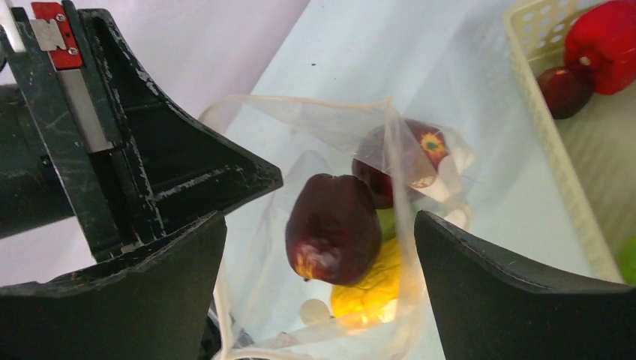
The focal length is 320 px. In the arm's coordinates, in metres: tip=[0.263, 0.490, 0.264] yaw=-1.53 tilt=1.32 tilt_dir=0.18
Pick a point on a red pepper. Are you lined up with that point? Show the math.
Red pepper: at (601, 35)
Going straight down, the gripper lands at: (400, 259)
Gap right in the image ≈ 0.182 m
Gap up in the image ≈ 0.179 m
Image right, in the arm's axes = (cos(yaw), sin(yaw)) = (cos(-1.53), sin(-1.53)) = (0.041, -0.999)
Image up, in the arm's axes = (-sin(yaw), cos(yaw)) = (0.999, 0.041)
Move = gap right * image right + gap up * image up = 0.182 * (0.041, -0.999) + 0.179 * (0.999, 0.041) = (0.186, -0.174) m
Target = tip + move = (0.263, 0.490) + (0.186, -0.174) = (0.449, 0.316) m
Length of the move = sqrt(0.186^2 + (-0.174)^2) = 0.255 m
Lined up (within 0.02 m)? 0.255 >= 0.02, so no
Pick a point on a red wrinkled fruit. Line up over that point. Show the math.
Red wrinkled fruit: at (332, 232)
Going straight down, the gripper lands at: (400, 259)
Gap right in the image ≈ -0.032 m
Gap up in the image ≈ 0.014 m
Image right, in the arm's axes = (cos(yaw), sin(yaw)) = (cos(-1.53), sin(-1.53)) = (0.041, -0.999)
Image up, in the arm's axes = (-sin(yaw), cos(yaw)) = (0.999, 0.041)
Move = gap right * image right + gap up * image up = -0.032 * (0.041, -0.999) + 0.014 * (0.999, 0.041) = (0.013, 0.033) m
Target = tip + move = (0.263, 0.490) + (0.013, 0.033) = (0.276, 0.523) m
Length of the move = sqrt(0.013^2 + 0.033^2) = 0.035 m
Lined up already (within 0.02 m)? 0.035 >= 0.02, so no
